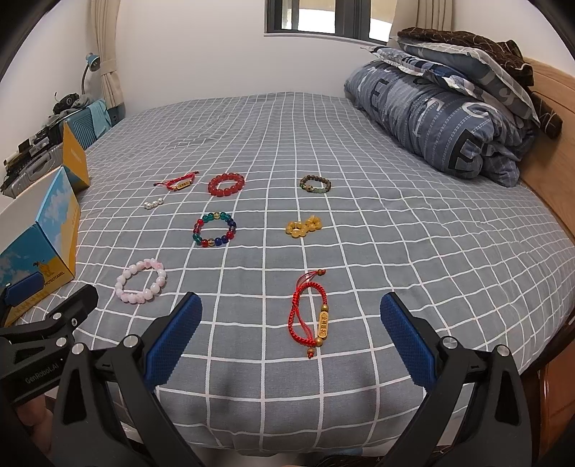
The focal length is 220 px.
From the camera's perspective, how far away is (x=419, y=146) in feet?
1.884

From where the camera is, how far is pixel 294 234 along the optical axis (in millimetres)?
296

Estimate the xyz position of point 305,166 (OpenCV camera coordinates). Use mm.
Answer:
(27, -150, 471)

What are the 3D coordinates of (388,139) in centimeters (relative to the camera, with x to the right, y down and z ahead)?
(35.6, -35.6, 72.4)

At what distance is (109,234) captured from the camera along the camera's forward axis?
0.280 m

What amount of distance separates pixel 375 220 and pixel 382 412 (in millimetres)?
264

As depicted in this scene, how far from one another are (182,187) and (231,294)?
0.892ft

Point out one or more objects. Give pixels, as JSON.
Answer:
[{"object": "red cord bracelet", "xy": [308, 316]}]

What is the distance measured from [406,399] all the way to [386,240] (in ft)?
0.688

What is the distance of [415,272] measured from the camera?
250mm

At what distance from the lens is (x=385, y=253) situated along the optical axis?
0.274m

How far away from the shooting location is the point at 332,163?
1.611ft

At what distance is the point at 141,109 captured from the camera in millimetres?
998

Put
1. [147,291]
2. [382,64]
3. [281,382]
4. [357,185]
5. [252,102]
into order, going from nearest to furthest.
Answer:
[281,382]
[147,291]
[357,185]
[382,64]
[252,102]

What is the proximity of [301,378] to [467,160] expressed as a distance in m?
0.585

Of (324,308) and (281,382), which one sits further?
(324,308)

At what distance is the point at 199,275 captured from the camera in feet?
0.777

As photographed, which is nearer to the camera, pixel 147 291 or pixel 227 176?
pixel 147 291
